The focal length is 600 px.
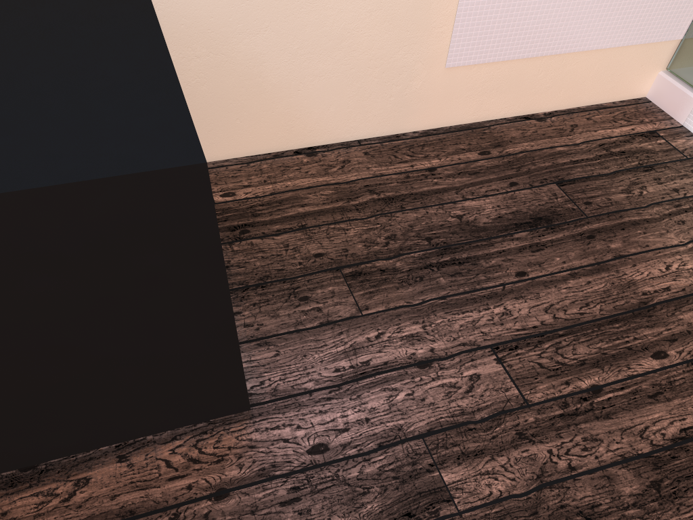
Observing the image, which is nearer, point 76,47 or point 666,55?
point 76,47

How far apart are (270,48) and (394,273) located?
2.74 feet

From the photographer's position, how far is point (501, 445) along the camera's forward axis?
4.85 ft

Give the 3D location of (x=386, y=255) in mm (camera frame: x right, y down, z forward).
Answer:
(125, -90, 1899)

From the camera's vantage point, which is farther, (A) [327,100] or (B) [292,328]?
(A) [327,100]

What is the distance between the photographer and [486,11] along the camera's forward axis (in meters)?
2.09

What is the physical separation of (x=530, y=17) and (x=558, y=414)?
1.44 metres

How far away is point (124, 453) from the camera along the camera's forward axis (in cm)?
142

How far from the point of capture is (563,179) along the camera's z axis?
2.22 m

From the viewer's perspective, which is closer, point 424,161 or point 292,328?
point 292,328

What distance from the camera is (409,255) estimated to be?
190 cm

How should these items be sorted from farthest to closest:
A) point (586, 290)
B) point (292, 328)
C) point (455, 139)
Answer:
point (455, 139) > point (586, 290) > point (292, 328)

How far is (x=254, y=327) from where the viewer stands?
1.68m

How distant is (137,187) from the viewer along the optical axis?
2.79 ft

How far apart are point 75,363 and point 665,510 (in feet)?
4.36

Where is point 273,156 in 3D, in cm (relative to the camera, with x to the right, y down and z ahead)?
(-27, -47, 224)

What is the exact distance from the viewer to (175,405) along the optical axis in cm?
137

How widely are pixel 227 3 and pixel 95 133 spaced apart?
3.57 feet

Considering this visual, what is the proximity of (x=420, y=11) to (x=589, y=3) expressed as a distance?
679 mm

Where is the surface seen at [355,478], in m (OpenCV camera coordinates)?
(0.02, 0.46, 1.41)

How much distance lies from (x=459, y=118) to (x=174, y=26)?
1167mm

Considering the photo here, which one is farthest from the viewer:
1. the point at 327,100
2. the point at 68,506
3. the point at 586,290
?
the point at 327,100

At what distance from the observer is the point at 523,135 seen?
2.42 metres
